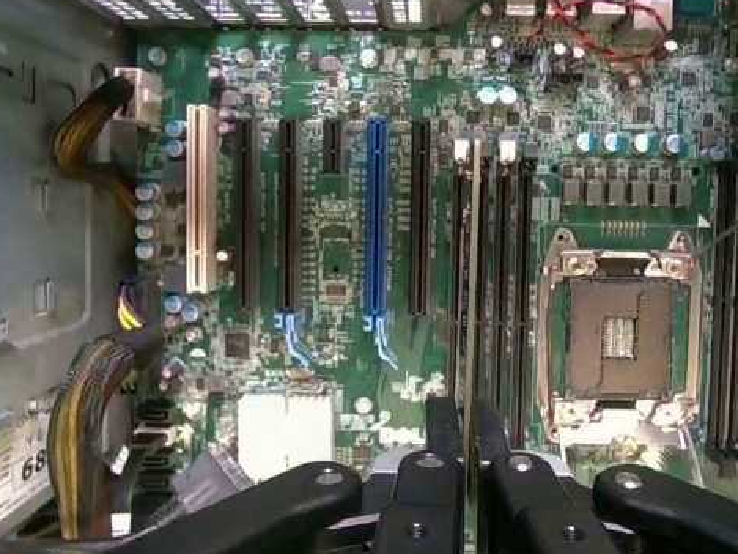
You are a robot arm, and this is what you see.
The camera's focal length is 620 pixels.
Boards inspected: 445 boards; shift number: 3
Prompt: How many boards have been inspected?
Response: 445 boards have been inspected.

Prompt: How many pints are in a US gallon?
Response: 8 pints

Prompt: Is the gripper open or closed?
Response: Closed on a thin board

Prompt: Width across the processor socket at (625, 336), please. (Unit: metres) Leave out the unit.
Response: 0.077

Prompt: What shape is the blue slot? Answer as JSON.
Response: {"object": "blue slot", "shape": "long, narrow rectangle"}

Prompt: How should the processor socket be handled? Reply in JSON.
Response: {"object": "processor socket", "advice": "avoid touching the contacts inside"}

